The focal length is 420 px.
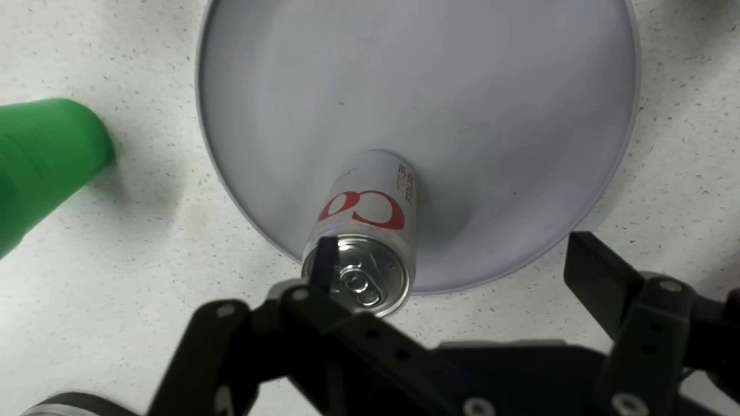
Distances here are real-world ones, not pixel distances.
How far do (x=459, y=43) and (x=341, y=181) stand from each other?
105 mm

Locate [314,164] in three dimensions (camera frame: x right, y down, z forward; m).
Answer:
(-0.040, -0.029, 0.286)

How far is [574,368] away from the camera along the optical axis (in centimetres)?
9.0

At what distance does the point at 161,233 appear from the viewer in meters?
0.325

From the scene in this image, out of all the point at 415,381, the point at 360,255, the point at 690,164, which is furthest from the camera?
the point at 690,164

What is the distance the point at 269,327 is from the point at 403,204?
126 millimetres

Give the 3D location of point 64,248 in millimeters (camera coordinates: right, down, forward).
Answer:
(-248, 32, 340)

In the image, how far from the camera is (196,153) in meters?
0.293

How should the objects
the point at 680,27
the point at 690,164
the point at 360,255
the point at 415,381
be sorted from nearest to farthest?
the point at 415,381, the point at 360,255, the point at 680,27, the point at 690,164

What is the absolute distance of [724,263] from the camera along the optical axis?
0.292 m

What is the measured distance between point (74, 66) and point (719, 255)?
446mm

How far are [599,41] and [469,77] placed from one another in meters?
0.072

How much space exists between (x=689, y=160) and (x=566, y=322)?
0.467 ft

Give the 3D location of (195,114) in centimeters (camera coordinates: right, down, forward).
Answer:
(-11.7, -6.2, 28.1)

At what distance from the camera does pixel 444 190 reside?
28.5 cm

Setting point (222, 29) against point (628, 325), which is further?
point (222, 29)

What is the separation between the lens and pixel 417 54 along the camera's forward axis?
0.819 ft

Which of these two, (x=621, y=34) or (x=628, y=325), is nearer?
(x=628, y=325)

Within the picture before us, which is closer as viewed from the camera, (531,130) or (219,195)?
(531,130)

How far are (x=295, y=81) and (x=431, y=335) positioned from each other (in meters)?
0.223

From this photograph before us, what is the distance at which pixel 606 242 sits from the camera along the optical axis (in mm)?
295

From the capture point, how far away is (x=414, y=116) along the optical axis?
0.265m

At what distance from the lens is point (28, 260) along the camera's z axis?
1.147 feet
